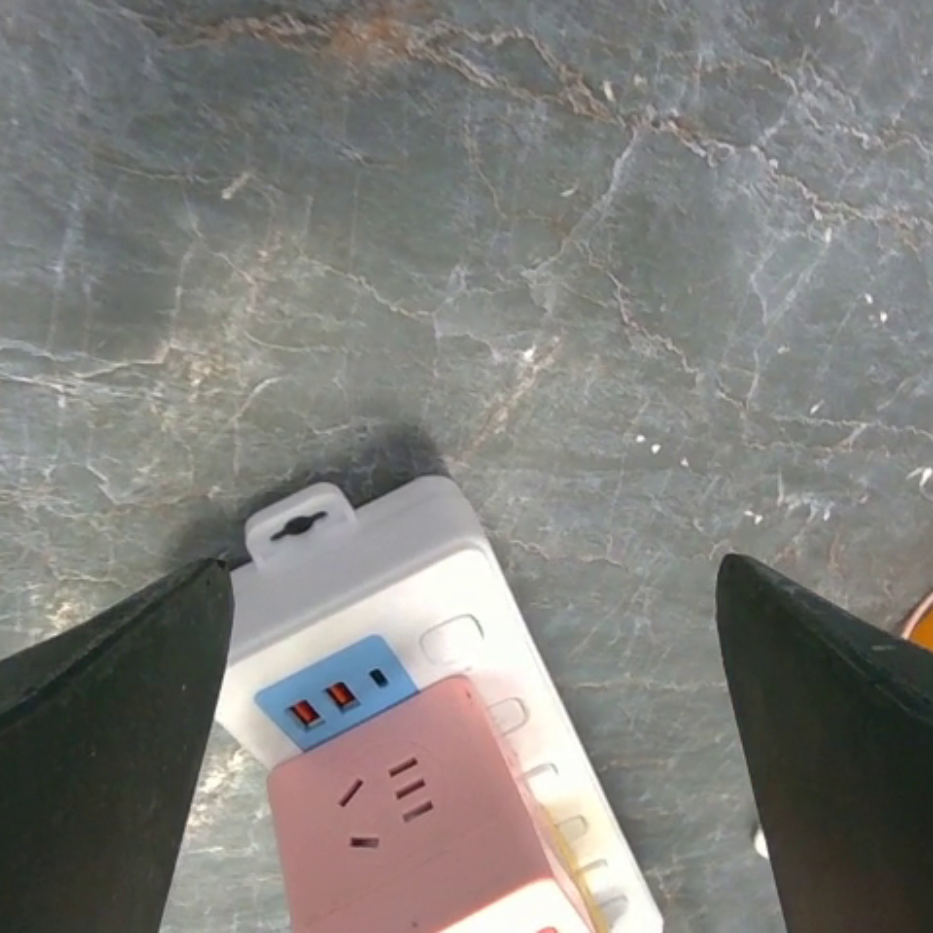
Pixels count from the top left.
Among the plug at (418,840) and the white adapter at (374,601), the end effector's fingertips are closer to the white adapter.
